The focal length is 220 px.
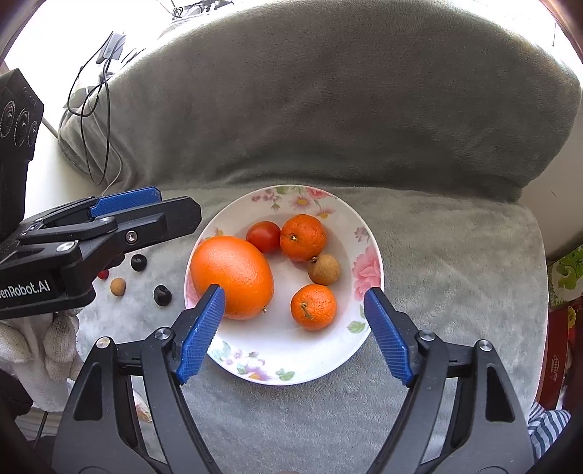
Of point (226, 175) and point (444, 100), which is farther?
point (226, 175)

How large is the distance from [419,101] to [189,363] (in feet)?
0.736

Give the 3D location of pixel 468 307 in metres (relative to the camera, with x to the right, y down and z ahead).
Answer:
(0.163, 0.072, 0.152)

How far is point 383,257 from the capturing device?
0.195 m

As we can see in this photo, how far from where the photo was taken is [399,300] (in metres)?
0.175

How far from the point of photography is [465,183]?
0.197 meters

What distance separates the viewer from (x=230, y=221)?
0.739 ft

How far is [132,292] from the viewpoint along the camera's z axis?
24.8cm

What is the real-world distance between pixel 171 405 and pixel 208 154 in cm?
28.6

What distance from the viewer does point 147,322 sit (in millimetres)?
223

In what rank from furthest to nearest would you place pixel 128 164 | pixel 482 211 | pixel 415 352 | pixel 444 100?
pixel 128 164 → pixel 482 211 → pixel 444 100 → pixel 415 352

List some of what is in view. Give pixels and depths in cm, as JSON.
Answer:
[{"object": "plate", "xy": [292, 365], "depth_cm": 15.5}]

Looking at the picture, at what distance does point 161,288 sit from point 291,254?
0.531ft

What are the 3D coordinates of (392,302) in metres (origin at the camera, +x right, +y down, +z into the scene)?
(0.087, 0.063, 0.177)

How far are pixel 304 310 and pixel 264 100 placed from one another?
0.187m

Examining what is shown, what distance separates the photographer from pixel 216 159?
27.8cm

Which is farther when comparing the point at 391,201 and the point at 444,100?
the point at 391,201

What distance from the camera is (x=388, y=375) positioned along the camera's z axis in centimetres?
14.9
